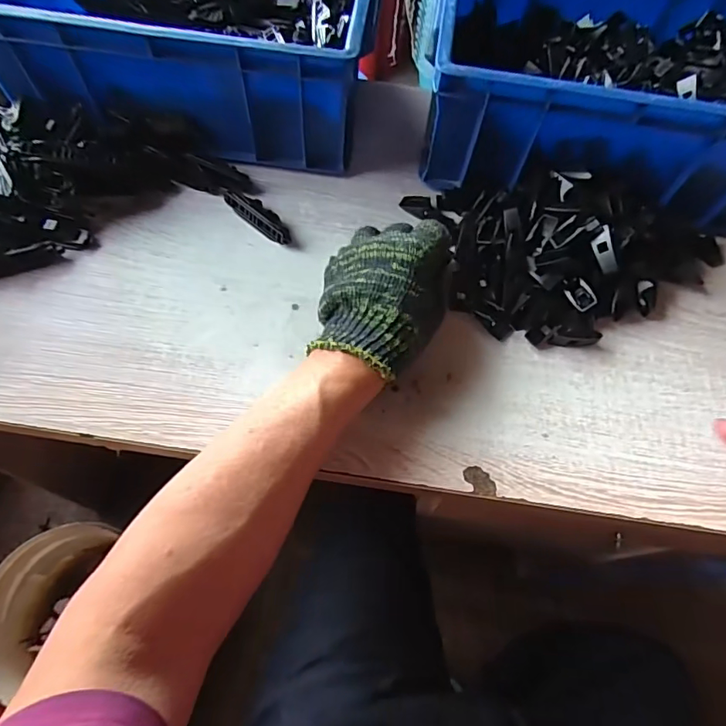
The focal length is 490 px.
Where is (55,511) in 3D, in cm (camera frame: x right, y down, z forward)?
(-66.5, 32.2, 106.3)

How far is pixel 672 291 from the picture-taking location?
1.504ft

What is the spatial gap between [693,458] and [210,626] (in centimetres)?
37.5

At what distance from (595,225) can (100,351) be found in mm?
433

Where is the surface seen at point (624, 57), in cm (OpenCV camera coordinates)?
(27.9, -32.6, 52.4)

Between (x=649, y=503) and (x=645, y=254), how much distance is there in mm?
217

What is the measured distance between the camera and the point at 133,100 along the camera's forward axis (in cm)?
45.6

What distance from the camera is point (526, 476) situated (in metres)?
0.375

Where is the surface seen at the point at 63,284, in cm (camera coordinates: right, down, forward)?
(-26.3, -6.9, 43.1)

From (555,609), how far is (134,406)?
0.947m

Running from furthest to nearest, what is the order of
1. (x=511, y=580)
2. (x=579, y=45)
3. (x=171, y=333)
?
(x=511, y=580), (x=579, y=45), (x=171, y=333)

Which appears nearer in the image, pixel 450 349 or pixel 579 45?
pixel 450 349

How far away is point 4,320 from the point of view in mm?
417

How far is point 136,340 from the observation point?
408 millimetres

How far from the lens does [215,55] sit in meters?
0.396

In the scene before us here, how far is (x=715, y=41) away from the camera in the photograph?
53.1cm

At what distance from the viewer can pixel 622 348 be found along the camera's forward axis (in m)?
0.431

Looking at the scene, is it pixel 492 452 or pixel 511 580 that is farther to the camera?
pixel 511 580

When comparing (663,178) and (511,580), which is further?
(511,580)

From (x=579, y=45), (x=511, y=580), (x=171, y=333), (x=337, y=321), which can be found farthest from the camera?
(x=511, y=580)

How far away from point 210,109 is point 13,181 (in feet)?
0.603

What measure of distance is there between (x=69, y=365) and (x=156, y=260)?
0.119m

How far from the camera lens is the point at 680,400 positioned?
0.412 metres
